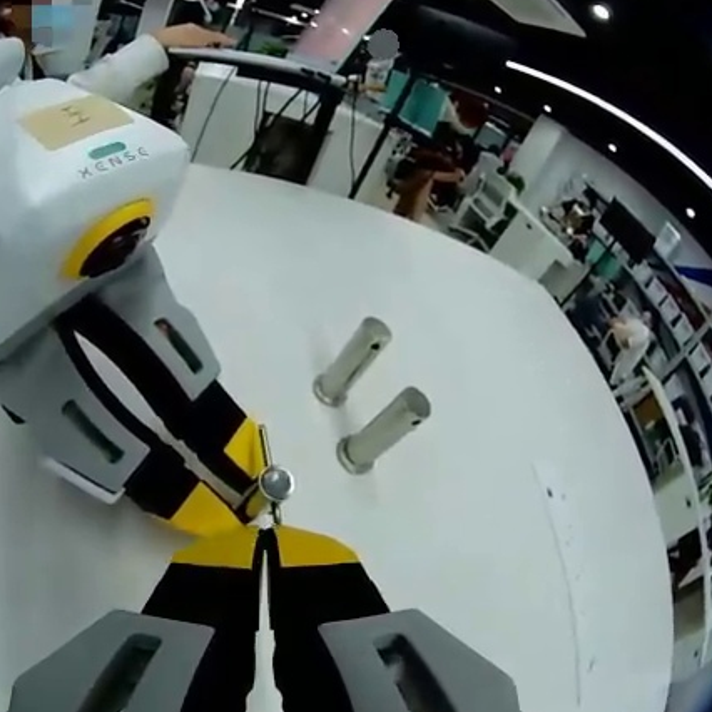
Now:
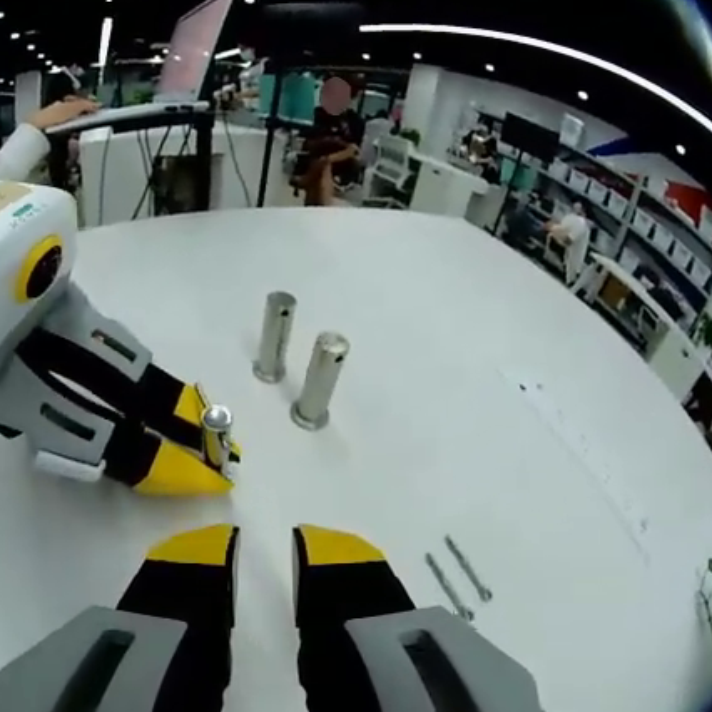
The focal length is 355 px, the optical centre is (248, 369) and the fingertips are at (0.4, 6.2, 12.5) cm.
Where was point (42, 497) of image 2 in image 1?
[38, 493]
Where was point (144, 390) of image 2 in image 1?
[197, 409]
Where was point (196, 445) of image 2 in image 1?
[238, 489]
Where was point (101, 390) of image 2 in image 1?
[147, 392]
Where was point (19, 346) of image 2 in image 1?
[58, 318]
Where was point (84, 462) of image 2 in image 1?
[100, 485]
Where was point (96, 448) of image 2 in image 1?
[118, 473]
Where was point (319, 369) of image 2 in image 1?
[391, 421]
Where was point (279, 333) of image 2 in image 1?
[360, 361]
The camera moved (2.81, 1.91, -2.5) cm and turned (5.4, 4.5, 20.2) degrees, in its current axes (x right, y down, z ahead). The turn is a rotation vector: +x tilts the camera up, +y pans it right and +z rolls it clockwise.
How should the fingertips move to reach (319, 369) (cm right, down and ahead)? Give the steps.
Same point in image 1: (391, 421)
Lens distortion: too large to triangulate
Depth by eye ≈ 20.3 cm
Right of the camera = (x − centre x) × depth ÷ focal length = (319 − 248) × 20.3 ÷ 355 = 4.1 cm
Down from the camera = (y − centre y) × depth ÷ focal length = (369 − 369) × 20.3 ÷ 355 = 0.0 cm
Offset = (right, down, depth) − fingertips = (4.1, 0.0, 20.3) − (0.4, 6.2, 12.5) = (3.7, -6.2, 7.8) cm
Between the fingers? no
